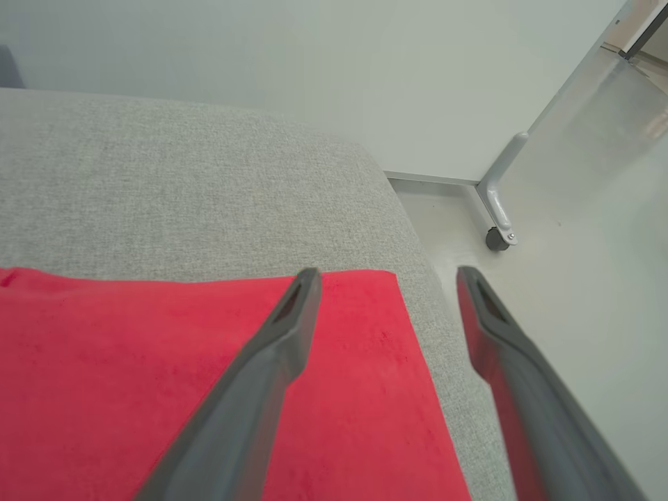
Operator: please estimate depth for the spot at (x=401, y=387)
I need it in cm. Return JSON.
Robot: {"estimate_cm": 18.2}
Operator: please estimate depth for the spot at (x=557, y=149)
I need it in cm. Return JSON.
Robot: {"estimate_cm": 138.5}
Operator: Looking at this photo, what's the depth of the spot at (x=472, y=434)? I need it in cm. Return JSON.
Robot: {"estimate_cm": 20.5}
